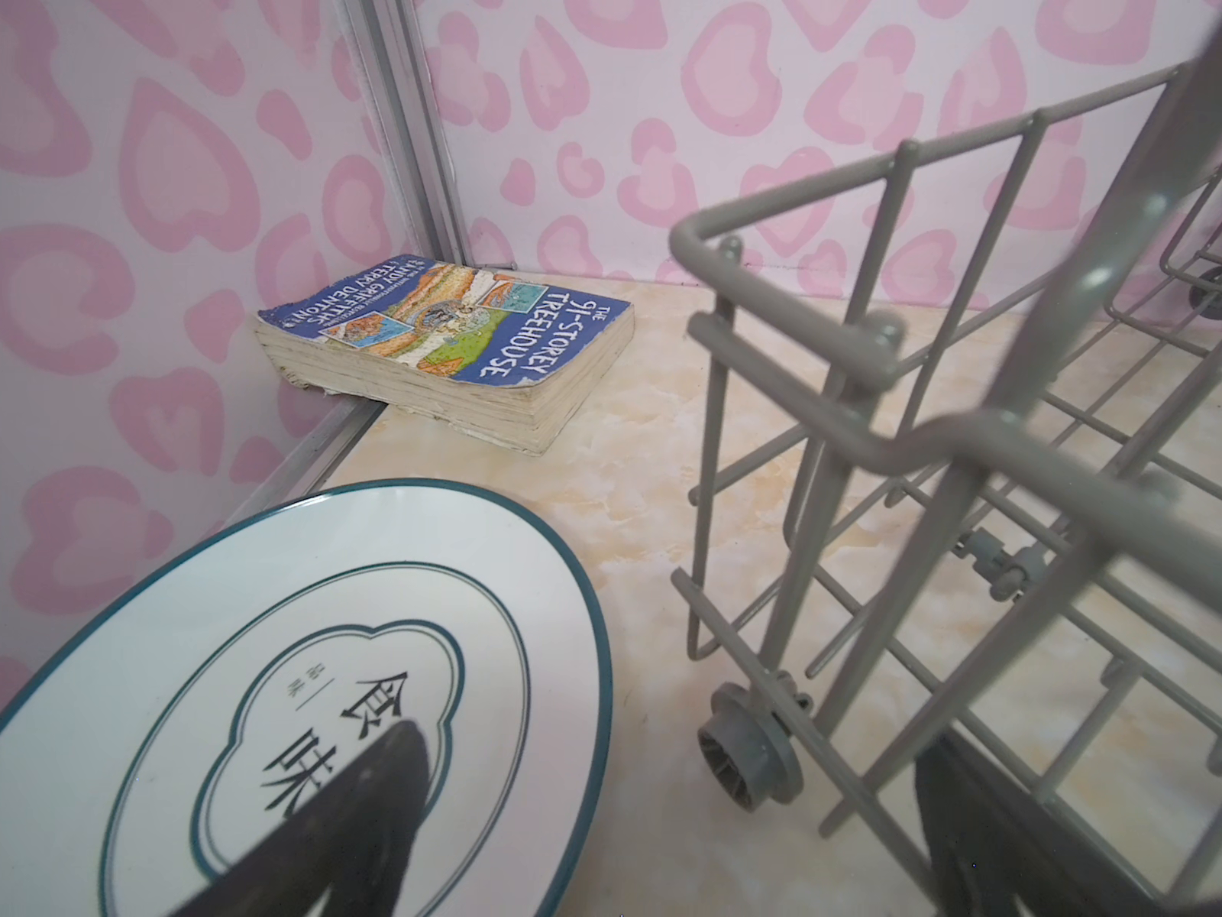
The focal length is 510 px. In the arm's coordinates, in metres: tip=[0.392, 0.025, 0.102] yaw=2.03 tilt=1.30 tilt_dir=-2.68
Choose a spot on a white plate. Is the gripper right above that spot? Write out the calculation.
White plate: at (310, 675)
Spot straight below the gripper: (656, 879)
Error right in the image ≈ -0.137 m
Error up in the image ≈ 0.062 m
Image right, in the arm's axes = (cos(yaw), sin(yaw)) = (cos(2.03), sin(2.03)) = (-0.443, 0.896)
Image up, in the arm's axes = (-sin(yaw), cos(yaw)) = (-0.896, -0.443)
Move = error right × image right + error up × image up = -0.137 × (-0.443, 0.896) + 0.062 × (-0.896, -0.443) = (0.005, -0.150) m
New position = tip + move = (0.392, 0.025) + (0.005, -0.150) = (0.397, -0.125) m
Length of the move = √(0.005² + (-0.150)²) = 0.150 m
Lined up (within 0.02 m)? 0.150 ≥ 0.02, so no
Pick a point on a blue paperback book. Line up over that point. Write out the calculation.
Blue paperback book: at (461, 333)
Spot straight below the gripper: (656, 879)
Error right in the image ≈ -0.121 m
Error up in the image ≈ 0.249 m
Image right, in the arm's axes = (cos(yaw), sin(yaw)) = (cos(2.03), sin(2.03)) = (-0.443, 0.896)
Image up, in the arm's axes = (-sin(yaw), cos(yaw)) = (-0.896, -0.443)
Move = error right × image right + error up × image up = -0.121 × (-0.443, 0.896) + 0.249 × (-0.896, -0.443) = (-0.170, -0.219) m
New position = tip + move = (0.392, 0.025) + (-0.170, -0.219) = (0.222, -0.194) m
Length of the move = √((-0.170)² + (-0.219)²) = 0.277 m
Lined up to begin with (within 0.02 m)? 0.277 ≥ 0.02, so no
